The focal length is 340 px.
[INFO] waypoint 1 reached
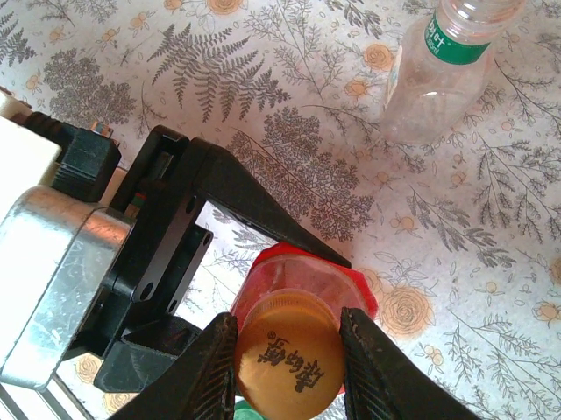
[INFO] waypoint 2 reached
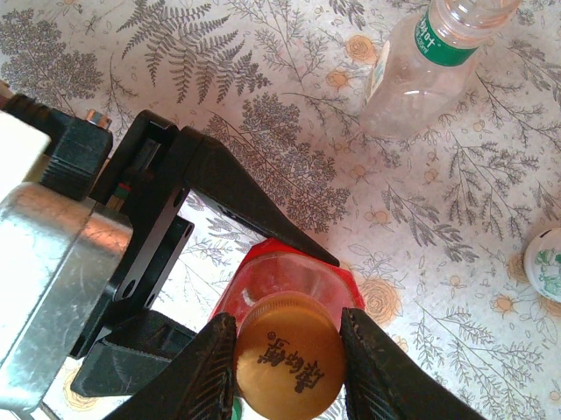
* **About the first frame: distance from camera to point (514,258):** 294 millimeters
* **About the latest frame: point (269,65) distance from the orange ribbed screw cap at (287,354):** 302 millimeters
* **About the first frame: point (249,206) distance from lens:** 140 millimeters
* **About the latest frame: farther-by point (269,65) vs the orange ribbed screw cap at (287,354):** 243 millimeters
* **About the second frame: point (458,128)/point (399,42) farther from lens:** Point (458,128)
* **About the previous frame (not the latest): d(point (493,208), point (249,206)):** 259 millimeters
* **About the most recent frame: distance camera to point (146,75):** 326 millimeters
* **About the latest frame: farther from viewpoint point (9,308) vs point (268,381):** Point (268,381)
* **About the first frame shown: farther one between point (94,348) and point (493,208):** Point (493,208)
